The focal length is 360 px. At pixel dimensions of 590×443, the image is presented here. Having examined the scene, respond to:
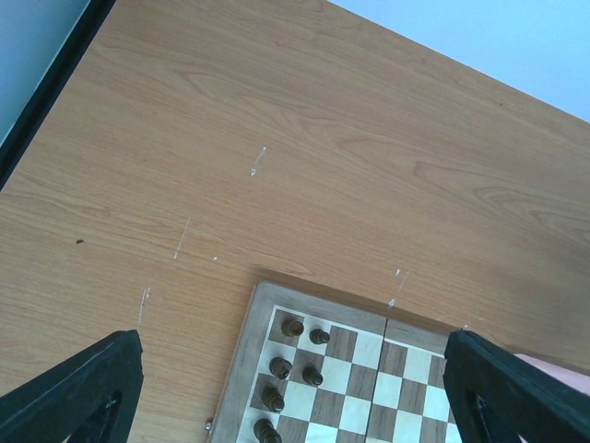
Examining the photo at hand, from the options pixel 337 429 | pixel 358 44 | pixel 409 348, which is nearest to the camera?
pixel 337 429

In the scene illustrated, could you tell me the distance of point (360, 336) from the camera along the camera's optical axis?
14.57 inches

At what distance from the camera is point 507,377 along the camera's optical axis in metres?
0.068

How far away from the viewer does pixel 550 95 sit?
21.62 inches

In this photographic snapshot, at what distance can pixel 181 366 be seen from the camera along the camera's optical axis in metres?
0.346

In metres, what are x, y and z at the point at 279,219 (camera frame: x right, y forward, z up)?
(-0.013, 0.406, 0.005)

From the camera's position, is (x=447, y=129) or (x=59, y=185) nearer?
(x=59, y=185)

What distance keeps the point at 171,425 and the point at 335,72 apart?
1.463 ft

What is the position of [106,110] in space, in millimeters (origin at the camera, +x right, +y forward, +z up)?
(-201, 389, 123)

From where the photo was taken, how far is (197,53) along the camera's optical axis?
0.433m

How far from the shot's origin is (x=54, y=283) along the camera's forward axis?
33.7 cm

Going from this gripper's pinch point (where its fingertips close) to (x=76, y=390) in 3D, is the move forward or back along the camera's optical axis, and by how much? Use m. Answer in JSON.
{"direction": "back", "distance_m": 0.027}

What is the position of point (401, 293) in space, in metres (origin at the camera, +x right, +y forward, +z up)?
(0.128, 0.420, -0.082)

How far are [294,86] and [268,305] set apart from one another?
0.273 metres

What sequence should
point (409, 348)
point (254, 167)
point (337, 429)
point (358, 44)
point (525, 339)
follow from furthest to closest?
point (358, 44), point (525, 339), point (254, 167), point (409, 348), point (337, 429)

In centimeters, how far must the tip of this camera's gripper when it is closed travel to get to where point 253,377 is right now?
26.8

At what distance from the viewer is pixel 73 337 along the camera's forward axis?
0.330 meters

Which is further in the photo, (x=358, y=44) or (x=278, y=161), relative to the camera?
(x=358, y=44)

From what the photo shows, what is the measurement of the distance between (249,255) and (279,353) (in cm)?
10.5

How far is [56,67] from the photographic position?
42.6 centimetres

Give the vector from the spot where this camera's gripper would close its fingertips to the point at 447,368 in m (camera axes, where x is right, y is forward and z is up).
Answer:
(0.041, 0.000, -0.004)

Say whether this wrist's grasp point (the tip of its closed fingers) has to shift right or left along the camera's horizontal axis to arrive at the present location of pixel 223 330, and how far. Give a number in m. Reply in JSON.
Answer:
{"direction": "left", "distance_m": 0.069}

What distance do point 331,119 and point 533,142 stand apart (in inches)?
12.51

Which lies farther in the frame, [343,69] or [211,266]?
[343,69]

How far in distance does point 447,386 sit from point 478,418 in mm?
16

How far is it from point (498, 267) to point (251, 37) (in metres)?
0.433

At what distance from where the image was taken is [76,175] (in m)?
0.366
